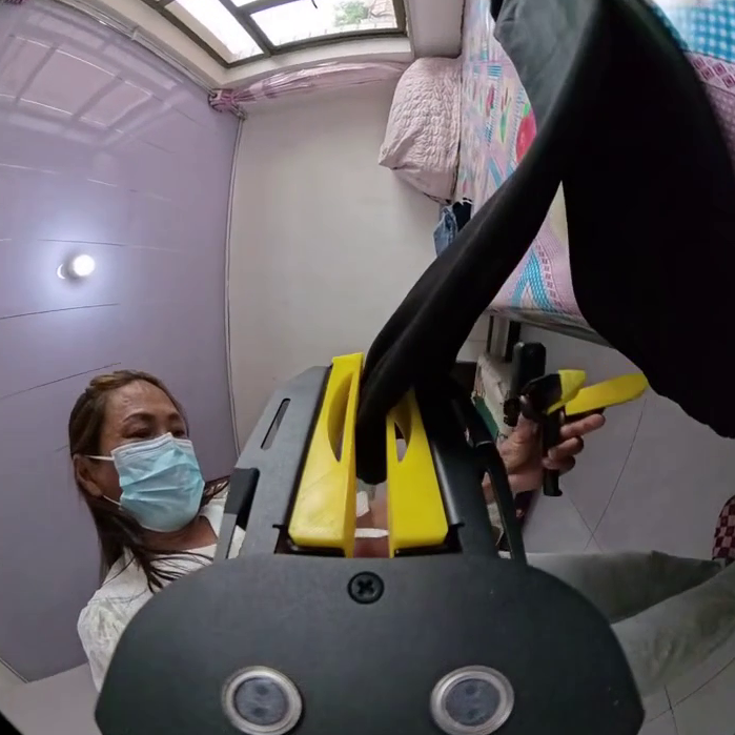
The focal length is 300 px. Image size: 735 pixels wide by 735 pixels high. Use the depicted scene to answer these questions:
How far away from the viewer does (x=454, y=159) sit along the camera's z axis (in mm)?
1676

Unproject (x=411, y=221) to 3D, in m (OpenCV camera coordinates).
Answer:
(0.354, -1.186, 2.230)

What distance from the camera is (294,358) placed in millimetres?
2849

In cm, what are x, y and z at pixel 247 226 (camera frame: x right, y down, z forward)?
(-116.1, -134.7, 255.2)

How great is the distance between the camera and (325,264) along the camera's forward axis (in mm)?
2492

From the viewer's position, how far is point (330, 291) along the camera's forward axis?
2559 mm

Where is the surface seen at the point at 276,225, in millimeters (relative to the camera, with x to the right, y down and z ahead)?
(-848, -1299, 2487)

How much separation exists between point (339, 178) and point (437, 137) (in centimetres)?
93.1

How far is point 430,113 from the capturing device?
1593mm

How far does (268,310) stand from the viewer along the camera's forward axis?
2757 millimetres

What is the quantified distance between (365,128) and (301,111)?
0.665m

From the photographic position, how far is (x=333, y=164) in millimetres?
2204

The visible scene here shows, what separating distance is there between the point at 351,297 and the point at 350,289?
64 mm

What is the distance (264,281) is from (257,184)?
94.8 centimetres

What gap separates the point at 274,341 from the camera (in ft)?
9.338

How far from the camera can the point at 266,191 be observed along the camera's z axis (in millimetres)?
2405

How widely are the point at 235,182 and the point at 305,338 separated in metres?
1.731

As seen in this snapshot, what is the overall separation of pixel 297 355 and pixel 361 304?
2.692 feet
